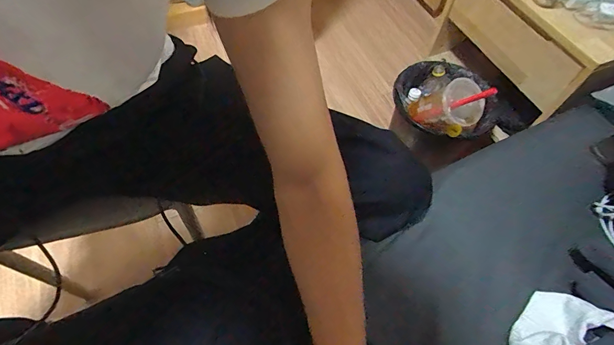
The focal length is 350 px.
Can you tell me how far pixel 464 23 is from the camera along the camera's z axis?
92.5 centimetres

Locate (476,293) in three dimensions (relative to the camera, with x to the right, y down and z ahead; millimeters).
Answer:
(270, 193, 553)

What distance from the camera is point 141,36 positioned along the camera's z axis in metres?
0.219

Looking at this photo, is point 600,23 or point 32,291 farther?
point 32,291

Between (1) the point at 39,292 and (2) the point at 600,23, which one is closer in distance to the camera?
(2) the point at 600,23

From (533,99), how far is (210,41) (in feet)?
2.515

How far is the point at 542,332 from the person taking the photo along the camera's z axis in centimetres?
44.8

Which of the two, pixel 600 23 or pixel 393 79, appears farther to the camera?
pixel 393 79

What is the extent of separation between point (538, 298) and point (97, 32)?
0.601 m

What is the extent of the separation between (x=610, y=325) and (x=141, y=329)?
601mm

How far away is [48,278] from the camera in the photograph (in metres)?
0.672

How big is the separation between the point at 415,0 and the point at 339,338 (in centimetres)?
146.5

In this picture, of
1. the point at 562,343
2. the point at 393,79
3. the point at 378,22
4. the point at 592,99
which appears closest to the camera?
the point at 562,343

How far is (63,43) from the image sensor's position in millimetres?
209

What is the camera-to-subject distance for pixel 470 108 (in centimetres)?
73.6

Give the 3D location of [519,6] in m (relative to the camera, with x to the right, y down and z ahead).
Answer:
(0.471, -0.369, 0.771)

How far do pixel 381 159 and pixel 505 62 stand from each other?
1.894 ft

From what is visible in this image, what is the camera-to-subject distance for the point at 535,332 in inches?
17.94

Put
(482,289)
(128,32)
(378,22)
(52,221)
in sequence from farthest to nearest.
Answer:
(378,22)
(482,289)
(52,221)
(128,32)

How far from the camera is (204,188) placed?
1.796 ft

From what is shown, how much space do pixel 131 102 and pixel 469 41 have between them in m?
0.856

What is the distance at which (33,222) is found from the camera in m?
0.472

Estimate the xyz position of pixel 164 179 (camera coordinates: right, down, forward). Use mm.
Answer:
(-220, 11, 539)
